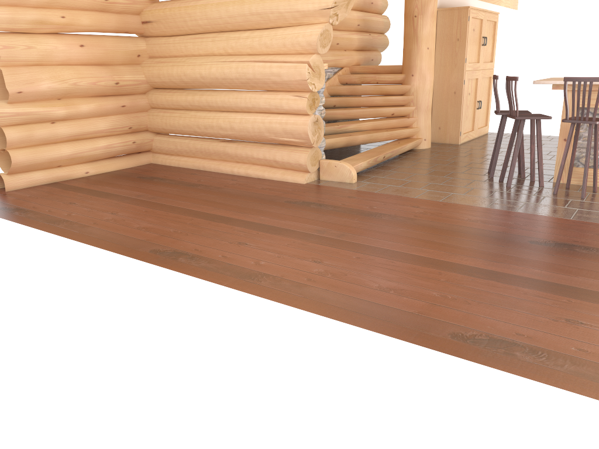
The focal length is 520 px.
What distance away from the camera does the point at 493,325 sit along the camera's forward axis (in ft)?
10.2

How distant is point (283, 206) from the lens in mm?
5771

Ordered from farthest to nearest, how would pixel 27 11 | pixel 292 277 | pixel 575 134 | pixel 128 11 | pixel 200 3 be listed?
pixel 128 11 > pixel 200 3 > pixel 27 11 > pixel 575 134 > pixel 292 277

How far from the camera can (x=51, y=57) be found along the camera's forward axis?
6.94 meters

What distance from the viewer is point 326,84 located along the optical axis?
9.12 metres

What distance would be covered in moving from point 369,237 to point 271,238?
0.89 m

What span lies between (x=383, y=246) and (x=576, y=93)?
142 inches

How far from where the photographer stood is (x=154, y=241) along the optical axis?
471 cm

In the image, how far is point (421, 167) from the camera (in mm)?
7717

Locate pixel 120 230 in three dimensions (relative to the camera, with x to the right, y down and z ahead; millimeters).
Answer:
(-1745, 54, 5067)

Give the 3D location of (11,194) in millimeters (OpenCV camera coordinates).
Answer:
(-3656, -383, 6596)

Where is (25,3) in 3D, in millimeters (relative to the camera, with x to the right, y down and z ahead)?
(-3453, -2790, 6537)

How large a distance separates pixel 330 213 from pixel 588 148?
118 inches

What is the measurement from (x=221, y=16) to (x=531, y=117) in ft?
13.7

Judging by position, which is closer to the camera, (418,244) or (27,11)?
(418,244)

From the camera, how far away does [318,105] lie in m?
6.75

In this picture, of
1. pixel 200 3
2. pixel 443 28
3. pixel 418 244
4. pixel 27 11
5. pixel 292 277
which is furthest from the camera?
pixel 443 28

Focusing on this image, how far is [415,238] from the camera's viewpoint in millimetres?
4657

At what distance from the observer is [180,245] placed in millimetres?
4604

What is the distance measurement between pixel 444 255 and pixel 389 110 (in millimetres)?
5221

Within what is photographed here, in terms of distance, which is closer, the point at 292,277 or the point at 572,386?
the point at 572,386

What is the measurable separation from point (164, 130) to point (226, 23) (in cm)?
206
